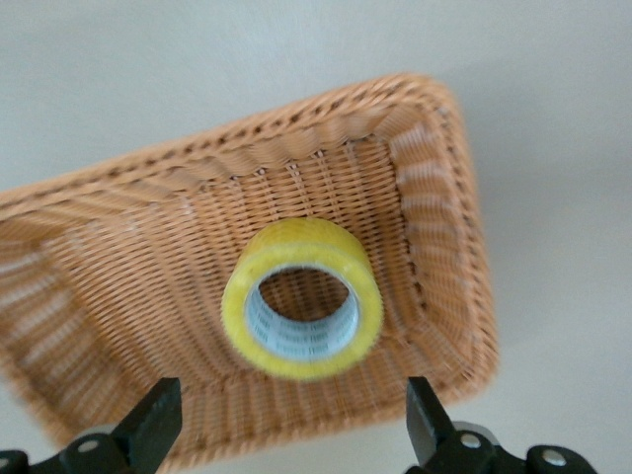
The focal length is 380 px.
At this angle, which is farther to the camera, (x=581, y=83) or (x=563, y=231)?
(x=563, y=231)

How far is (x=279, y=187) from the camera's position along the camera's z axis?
0.929 feet

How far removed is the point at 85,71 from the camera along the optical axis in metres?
0.254

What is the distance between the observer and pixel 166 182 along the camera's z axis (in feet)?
0.801

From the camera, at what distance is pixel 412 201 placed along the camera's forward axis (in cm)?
28.1

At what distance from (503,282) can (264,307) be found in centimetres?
20.4

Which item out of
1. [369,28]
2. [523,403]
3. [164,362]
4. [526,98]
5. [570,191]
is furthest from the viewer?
[523,403]

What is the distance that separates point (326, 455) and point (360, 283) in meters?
0.242

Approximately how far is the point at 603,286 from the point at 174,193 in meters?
0.367

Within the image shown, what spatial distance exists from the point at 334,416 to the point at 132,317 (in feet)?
0.605

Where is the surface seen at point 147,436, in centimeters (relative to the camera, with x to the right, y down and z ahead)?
(-5.5, 6.2, 12.1)

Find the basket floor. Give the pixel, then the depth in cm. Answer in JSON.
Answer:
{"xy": [148, 257], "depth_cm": 29.9}

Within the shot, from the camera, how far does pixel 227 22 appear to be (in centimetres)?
24.7

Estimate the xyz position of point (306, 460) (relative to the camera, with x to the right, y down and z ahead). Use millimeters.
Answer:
(-13, 229, 397)

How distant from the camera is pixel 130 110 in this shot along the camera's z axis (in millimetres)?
264

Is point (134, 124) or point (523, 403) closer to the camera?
point (134, 124)

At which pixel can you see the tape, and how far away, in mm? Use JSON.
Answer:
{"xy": [306, 246], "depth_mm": 246}

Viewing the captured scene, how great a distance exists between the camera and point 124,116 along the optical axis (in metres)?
0.266

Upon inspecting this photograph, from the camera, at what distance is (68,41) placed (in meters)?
0.247
